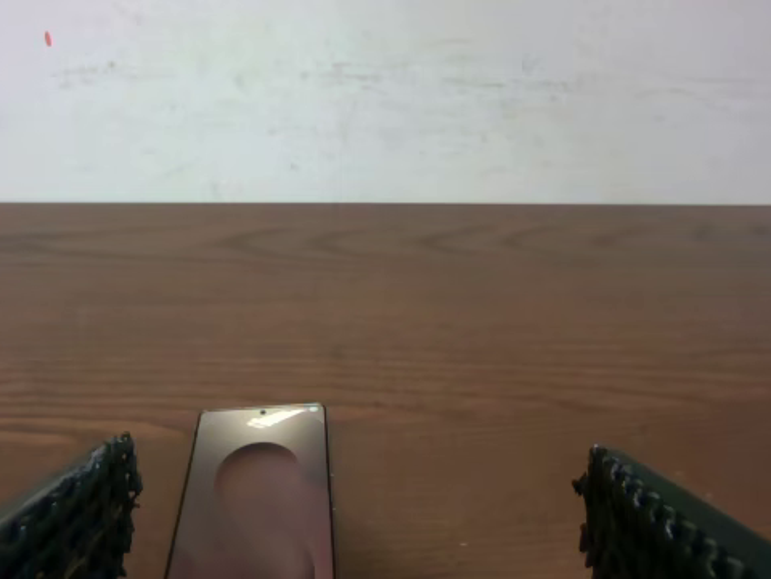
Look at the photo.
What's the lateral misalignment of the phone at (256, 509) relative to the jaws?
60 millimeters to the left
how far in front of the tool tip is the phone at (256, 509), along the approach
124 millimeters
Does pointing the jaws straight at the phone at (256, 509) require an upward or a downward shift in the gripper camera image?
down
